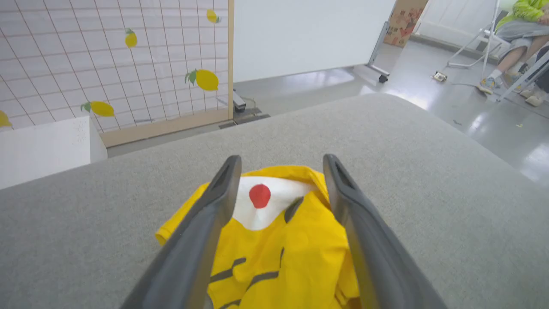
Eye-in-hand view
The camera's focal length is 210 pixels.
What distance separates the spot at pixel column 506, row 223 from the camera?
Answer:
27.5cm
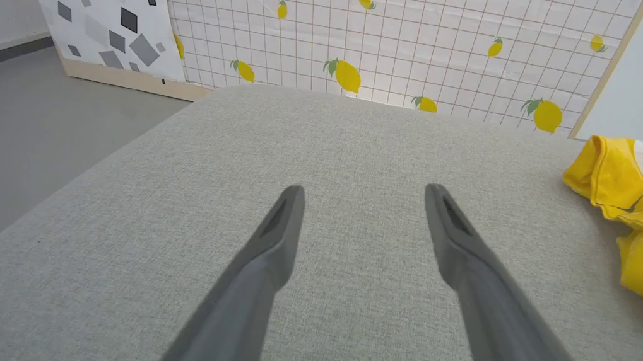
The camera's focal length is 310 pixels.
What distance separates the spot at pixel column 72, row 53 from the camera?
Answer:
119.7cm
